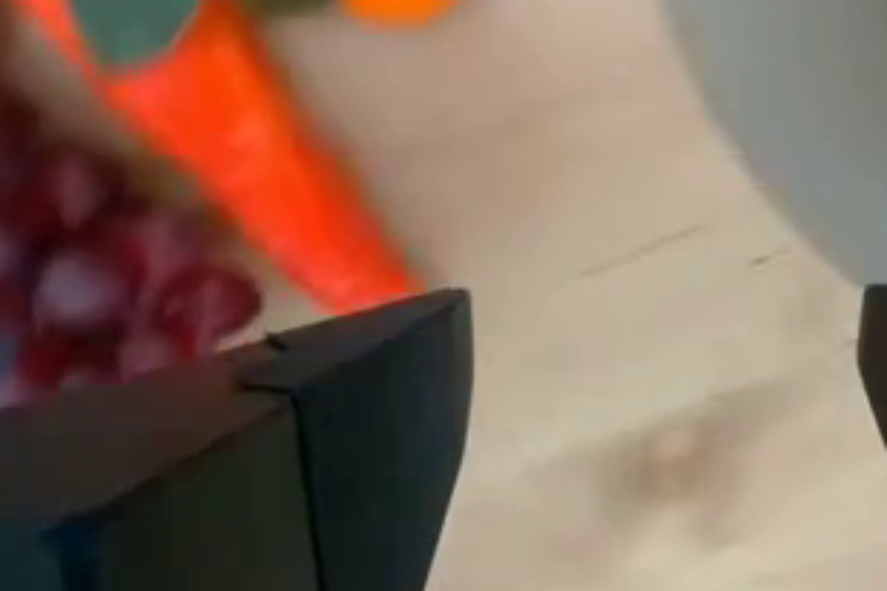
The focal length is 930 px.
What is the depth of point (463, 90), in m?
0.240
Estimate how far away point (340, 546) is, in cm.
6.9
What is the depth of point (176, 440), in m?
0.052
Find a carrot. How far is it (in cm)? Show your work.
Position in the image: (205, 104)
Edge pixels: (148, 140), (261, 51)
Size in the image = √((261 − 148)² + (140 − 51)²) = 144 px
Actual size ≈ 3.1 cm
Depth = focal length × actual size ÷ size in the image = 930 × 3.1 ÷ 144 = 20.0 cm
